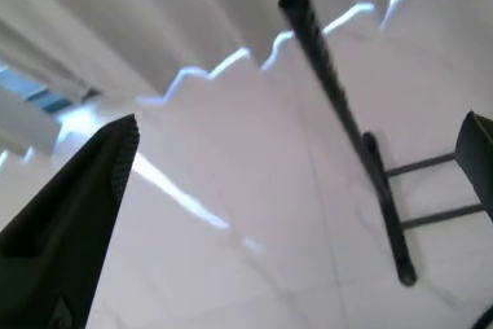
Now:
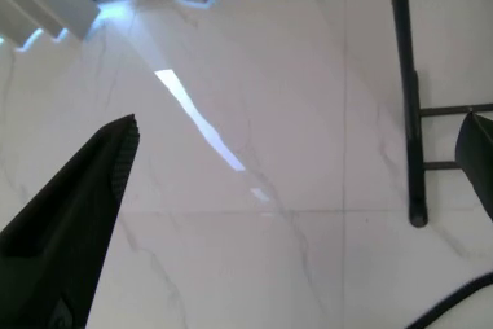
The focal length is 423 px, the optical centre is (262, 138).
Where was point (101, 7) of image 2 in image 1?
[61, 119]
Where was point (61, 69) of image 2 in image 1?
[34, 188]
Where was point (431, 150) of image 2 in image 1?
[404, 209]
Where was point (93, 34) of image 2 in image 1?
[60, 146]
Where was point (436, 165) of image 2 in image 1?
[412, 222]
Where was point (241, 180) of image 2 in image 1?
[234, 271]
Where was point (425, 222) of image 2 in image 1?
[414, 280]
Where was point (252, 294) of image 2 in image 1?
out of view
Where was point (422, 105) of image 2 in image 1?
[386, 167]
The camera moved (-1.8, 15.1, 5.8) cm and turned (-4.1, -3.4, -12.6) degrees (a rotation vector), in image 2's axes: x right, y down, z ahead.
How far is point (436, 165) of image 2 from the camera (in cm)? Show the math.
In image 1: (412, 222)
Lens distortion: small
With the camera's turn undone = (412, 222) rotated by (4.1, 3.4, 12.6) degrees = (419, 226)
Disparity in y = 226 - 165 = 61 px
Pixels from centre = 226 - 138 = 88 px
Depth = (focal length × move down - pixels from centre × move ahead) / disparity = (423 × 15.1 - 88 × 5.8) / 61 = (6387.3 - 510.4) / 61 = 5876.9 / 61 = 96.3 cm
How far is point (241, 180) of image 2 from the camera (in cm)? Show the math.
In image 1: (234, 271)
Lens distortion: small
With the camera's turn undone = (234, 271) rotated by (4.1, 3.4, 12.6) degrees = (235, 232)
Disparity in y = 232 - 180 = 52 px
Pixels from centre = 232 - 138 = 94 px
Depth = (focal length × move down - pixels from centre × move ahead) / disparity = (423 × 15.1 - 94 × 5.8) / 52 = (6387.3 - 545.2) / 52 = 5842.1 / 52 = 112.3 cm
